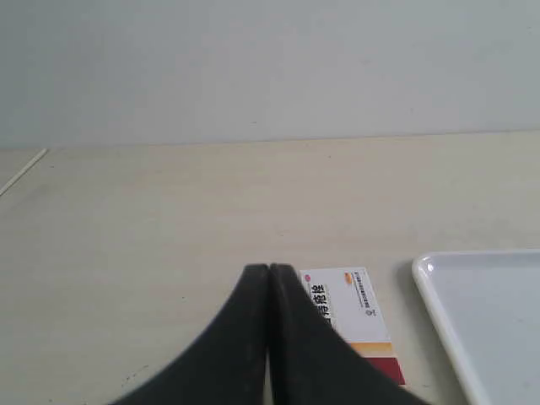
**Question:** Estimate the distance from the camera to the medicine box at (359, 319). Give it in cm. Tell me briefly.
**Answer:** Looks like 31.2 centimetres.

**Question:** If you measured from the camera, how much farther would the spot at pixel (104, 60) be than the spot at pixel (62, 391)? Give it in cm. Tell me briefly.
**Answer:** 30.5 centimetres behind.

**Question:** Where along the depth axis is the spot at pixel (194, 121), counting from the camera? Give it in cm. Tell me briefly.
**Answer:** I'd estimate 67.2 centimetres.

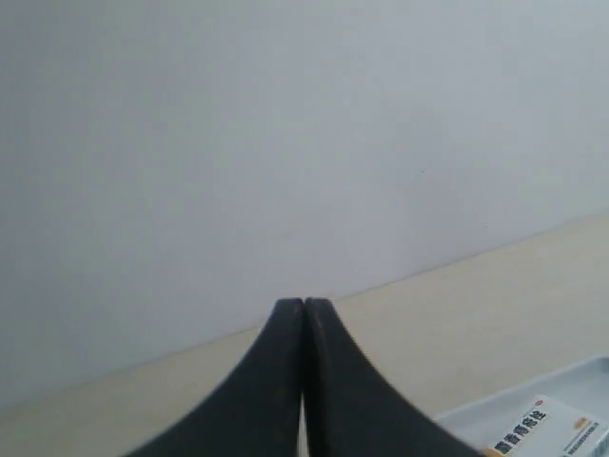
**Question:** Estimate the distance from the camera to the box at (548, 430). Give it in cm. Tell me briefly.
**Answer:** Looks like 36.7 centimetres.

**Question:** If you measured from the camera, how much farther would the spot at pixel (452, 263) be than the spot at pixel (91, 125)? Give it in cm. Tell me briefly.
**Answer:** 19.1 centimetres behind.

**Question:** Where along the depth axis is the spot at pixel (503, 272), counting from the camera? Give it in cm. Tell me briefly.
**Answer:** I'd estimate 70.4 centimetres.

